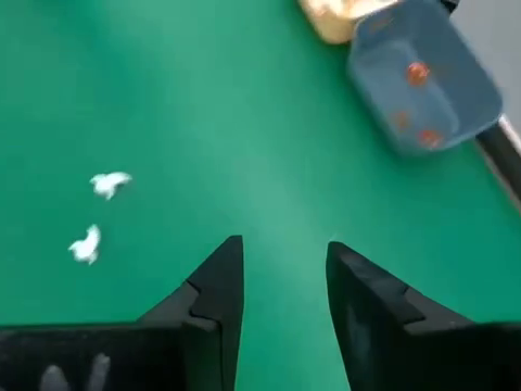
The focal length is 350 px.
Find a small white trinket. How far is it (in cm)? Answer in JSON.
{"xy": [105, 183], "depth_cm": 37.0}
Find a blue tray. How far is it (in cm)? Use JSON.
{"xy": [424, 83], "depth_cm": 39.3}
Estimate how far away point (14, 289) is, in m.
0.344
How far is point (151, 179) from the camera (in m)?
0.372
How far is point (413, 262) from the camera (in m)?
0.356
